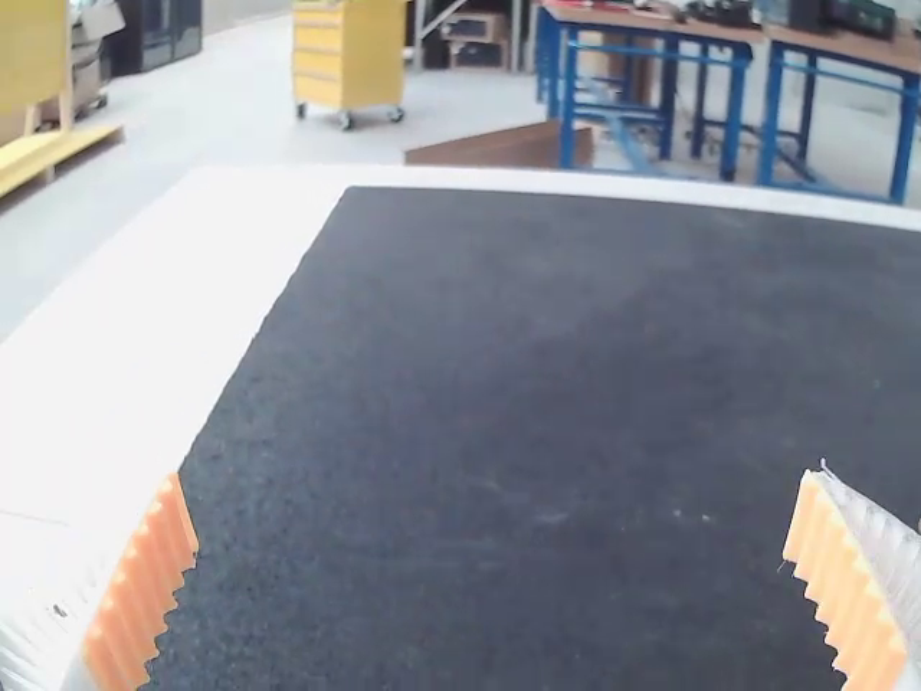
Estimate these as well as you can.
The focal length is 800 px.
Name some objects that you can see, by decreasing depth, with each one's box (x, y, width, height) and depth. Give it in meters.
- black cabinet: [106, 0, 97, 76]; 7.020 m
- yellow tool cabinet: [292, 0, 114, 130]; 4.700 m
- yellow wooden pallet: [0, 125, 124, 72]; 3.792 m
- brown cardboard sheet: [404, 121, 190, 47]; 3.191 m
- blue metal workbench: [756, 26, 165, 178]; 2.970 m

